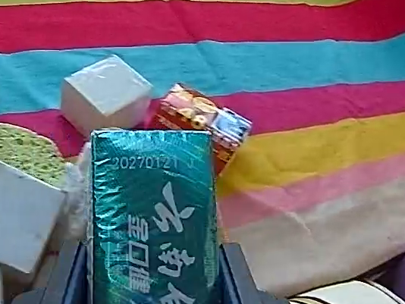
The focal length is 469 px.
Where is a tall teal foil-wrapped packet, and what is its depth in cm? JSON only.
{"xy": [157, 276], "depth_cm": 10.0}
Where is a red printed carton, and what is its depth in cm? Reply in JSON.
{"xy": [208, 117], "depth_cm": 29.4}
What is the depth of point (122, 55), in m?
0.37
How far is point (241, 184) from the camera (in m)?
0.30
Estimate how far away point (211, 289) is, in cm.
9.9
